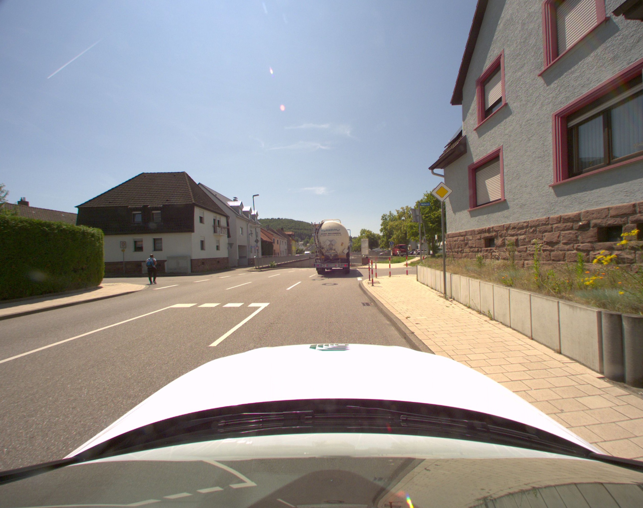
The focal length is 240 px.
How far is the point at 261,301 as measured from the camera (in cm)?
775

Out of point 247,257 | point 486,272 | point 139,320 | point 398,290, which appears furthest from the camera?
point 247,257

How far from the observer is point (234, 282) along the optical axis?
13643 mm

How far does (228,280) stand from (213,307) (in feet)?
26.9

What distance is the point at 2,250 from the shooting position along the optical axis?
7258mm

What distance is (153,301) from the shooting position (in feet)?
26.9

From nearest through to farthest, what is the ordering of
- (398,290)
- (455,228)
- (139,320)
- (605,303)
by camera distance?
(605,303), (139,320), (398,290), (455,228)

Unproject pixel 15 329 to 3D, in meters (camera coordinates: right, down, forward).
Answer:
(-6.74, 1.65, 5.22)

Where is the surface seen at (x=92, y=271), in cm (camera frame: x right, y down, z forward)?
(-1045, 83, 1075)

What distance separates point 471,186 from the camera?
30.6 feet

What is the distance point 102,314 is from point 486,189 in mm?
12706

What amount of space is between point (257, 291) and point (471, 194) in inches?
370

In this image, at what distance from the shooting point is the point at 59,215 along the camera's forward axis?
3068 cm

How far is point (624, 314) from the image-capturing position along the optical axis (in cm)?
236

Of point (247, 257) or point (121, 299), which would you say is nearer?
point (121, 299)

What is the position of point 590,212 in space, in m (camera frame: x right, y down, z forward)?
(5.62, -0.84, 5.12)

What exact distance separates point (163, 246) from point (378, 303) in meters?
24.3

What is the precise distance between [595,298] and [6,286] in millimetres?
13735

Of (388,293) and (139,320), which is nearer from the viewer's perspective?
(139,320)

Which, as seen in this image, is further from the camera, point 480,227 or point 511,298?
point 480,227

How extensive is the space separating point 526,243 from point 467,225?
3.00 meters

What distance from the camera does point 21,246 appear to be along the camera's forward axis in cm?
772

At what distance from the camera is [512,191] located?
7.25 m
